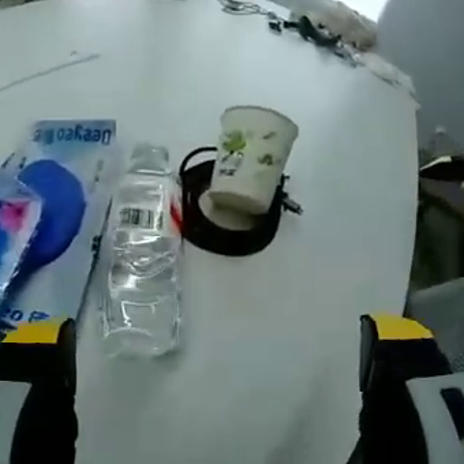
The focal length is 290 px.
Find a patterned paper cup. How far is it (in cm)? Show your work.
Pixel: (251, 156)
Edges: (241, 213), (262, 108)
Size in the image = √((262 - 241)² + (213 - 108)²) = 107 px
True size ≈ 9.4 cm
Depth = focal length · true size / size in the image = 290 · 9.4 / 107 = 25.5 cm
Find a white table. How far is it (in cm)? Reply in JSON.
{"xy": [291, 408], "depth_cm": 16.1}
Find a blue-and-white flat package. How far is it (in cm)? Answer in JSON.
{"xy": [70, 210], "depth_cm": 21.3}
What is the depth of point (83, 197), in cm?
22.6
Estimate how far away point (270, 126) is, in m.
0.238
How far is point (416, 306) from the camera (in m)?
0.231
